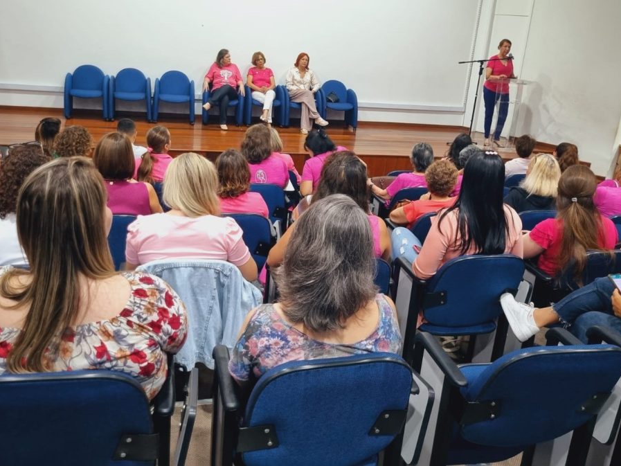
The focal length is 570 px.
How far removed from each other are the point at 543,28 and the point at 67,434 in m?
9.15

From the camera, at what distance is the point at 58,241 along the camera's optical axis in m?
1.33

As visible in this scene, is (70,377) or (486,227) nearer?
(70,377)

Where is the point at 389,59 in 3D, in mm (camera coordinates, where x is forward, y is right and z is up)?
(9076, 1252, 2749)

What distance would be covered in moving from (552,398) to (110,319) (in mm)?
1199

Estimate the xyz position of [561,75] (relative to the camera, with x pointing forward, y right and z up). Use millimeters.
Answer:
(8369, 3656, 2297)

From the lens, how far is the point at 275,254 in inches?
96.6

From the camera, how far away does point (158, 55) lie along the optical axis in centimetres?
799

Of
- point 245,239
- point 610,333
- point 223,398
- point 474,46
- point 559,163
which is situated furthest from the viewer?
point 474,46

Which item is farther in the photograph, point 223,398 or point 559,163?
point 559,163

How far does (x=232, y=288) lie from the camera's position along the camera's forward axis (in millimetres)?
2108

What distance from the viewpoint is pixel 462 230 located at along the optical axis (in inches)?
97.9

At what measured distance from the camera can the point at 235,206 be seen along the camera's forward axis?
3.07m

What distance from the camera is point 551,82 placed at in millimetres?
8579

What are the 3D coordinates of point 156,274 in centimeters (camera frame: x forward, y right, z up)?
(202, -55, -15)

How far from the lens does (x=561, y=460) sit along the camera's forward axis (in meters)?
1.90

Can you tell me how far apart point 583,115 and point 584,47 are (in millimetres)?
921

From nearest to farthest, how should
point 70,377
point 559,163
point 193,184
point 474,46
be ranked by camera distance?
point 70,377 < point 193,184 < point 559,163 < point 474,46

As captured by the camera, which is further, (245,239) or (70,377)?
(245,239)

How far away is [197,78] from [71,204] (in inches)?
288

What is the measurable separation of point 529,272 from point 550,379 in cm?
147

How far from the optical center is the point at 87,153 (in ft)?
12.0

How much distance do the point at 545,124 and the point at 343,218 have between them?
817cm
